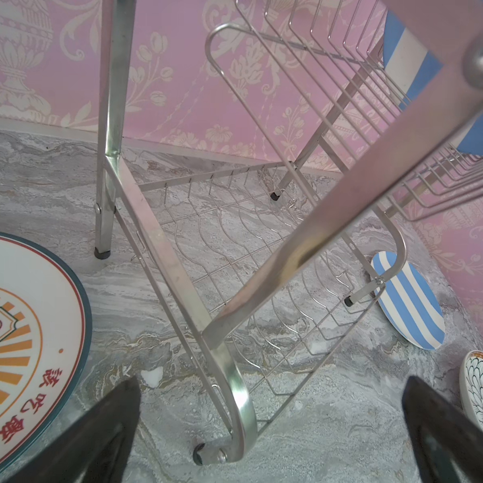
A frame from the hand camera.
The along-axis distance from the fingertips to the dish rack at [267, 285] works out to 32 millimetres.
To line up on the dish rack, the camera view shows the gripper should go up.
